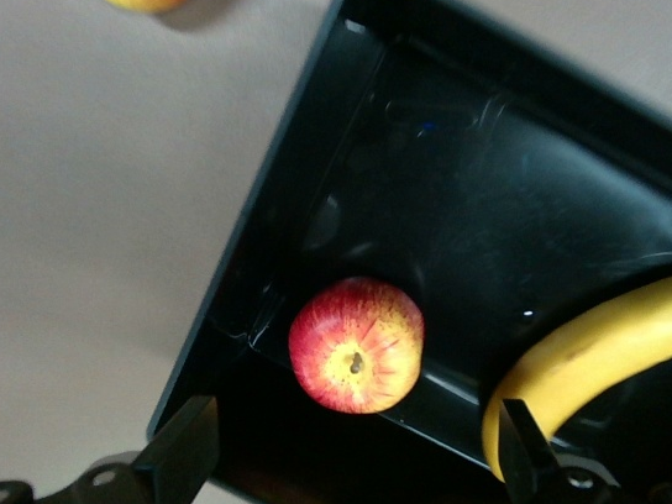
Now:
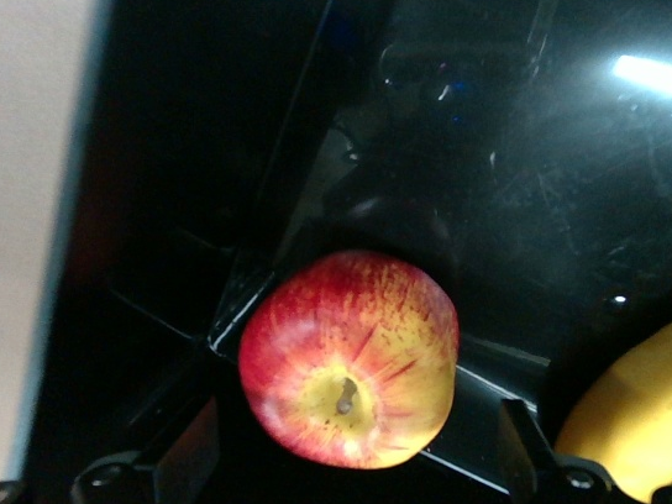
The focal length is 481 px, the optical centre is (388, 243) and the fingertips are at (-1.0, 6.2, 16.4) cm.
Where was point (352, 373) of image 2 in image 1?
[361, 347]
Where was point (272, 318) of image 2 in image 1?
[313, 314]
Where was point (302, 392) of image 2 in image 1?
[329, 360]
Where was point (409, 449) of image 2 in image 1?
[393, 396]
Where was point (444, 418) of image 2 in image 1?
[414, 378]
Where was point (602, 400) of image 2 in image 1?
[512, 378]
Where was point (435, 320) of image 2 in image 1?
[410, 318]
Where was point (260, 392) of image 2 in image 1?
[303, 359]
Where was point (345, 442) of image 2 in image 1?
[353, 393]
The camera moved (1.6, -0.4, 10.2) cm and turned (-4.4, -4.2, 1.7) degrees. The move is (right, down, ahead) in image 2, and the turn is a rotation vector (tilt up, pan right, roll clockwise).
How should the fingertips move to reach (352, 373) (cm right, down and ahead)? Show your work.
Same point in image 1: (361, 347)
Lens distortion: small
With the camera's turn undone = (361, 347) rotated by (4.4, 4.2, -1.7) degrees = (399, 309)
Parallax in y = 309 - 373 = -64 px
Pixels from centre = 309 - 243 = 66 px
Depth = (focal length * move down - pixels from centre * move ahead) / parallax = (481 * (-0.4) - 66 * 10.2) / (-64) = (-192.4 - 673.2) / (-64) = -865.6 / (-64) = 13.5 cm
Right of the camera = (x - centre x) * depth / focal length = (352 - 388) * 13.5 / 481 = -1.0 cm
Down from the camera = (y - centre y) * depth / focal length = (373 - 243) * 13.5 / 481 = 3.6 cm
Offset = (right, down, depth) - fingertips = (-1.0, 3.6, 13.5) - (-1.0, 6.2, 16.4) = (0.0, -2.6, -2.9) cm
Between the fingers? no
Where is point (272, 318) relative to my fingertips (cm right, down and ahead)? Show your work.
Same point in image 1: (313, 314)
Lens distortion: small
With the camera's turn undone = (313, 314) rotated by (4.4, 4.2, -1.7) degrees = (351, 278)
Parallax in x = 351 - 272 = 79 px
Pixels from centre = 351 - 388 = -37 px
Depth = (focal length * move right - pixels from centre * move ahead) / parallax = (481 * 1.6 - (-37) * 10.2) / 79 = (769.6 - (-377.4)) / 79 = 1147 / 79 = 14.5 cm
Right of the camera = (x - centre x) * depth / focal length = (272 - 388) * 14.5 / 481 = -3.5 cm
Down from the camera = (y - centre y) * depth / focal length = (318 - 243) * 14.5 / 481 = 2.3 cm
Offset = (right, down, depth) - fingertips = (-3.5, 2.3, 14.5) - (-1.0, 6.2, 16.4) = (-2.5, -3.9, -1.9) cm
Between the fingers? no
